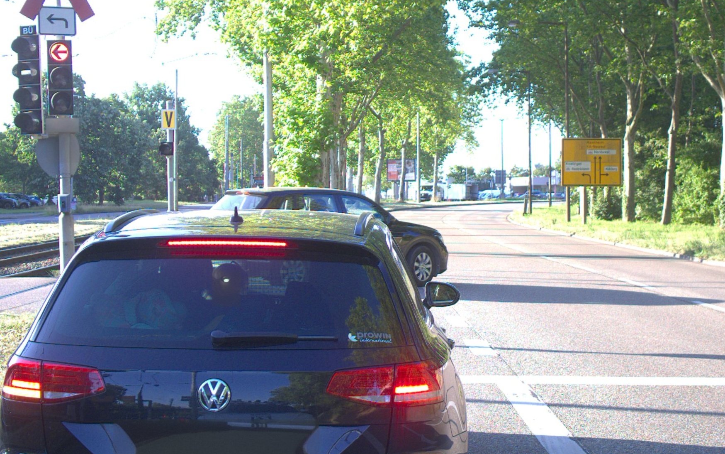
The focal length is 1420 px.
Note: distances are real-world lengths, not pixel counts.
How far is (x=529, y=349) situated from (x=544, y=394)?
3280 mm

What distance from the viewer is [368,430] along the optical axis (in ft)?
15.8

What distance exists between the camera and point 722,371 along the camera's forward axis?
41.8ft

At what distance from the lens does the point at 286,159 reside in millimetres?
40685

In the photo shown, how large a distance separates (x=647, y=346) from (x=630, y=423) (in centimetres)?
521

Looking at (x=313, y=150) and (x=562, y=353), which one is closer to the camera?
(x=562, y=353)

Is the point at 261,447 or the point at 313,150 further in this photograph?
the point at 313,150

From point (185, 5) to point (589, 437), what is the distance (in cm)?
5510

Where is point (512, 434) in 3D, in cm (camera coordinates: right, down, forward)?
(101, 139, 960)

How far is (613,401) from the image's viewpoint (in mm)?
10724

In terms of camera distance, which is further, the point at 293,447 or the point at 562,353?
the point at 562,353

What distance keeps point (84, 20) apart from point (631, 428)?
332 inches

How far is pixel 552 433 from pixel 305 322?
4781 millimetres

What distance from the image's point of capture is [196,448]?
480cm

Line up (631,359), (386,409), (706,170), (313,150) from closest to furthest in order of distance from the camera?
(386,409) < (631,359) < (313,150) < (706,170)

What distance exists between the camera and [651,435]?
9221mm

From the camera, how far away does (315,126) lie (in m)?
40.9

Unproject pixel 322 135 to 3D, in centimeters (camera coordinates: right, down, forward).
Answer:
(-113, -260, 4059)

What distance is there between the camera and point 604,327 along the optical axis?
55.1 feet

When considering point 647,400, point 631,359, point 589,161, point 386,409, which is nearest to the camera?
point 386,409

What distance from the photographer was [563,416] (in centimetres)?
998

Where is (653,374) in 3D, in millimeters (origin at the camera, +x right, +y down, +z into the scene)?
(2542, 1272, 12419)

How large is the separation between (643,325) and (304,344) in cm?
1304
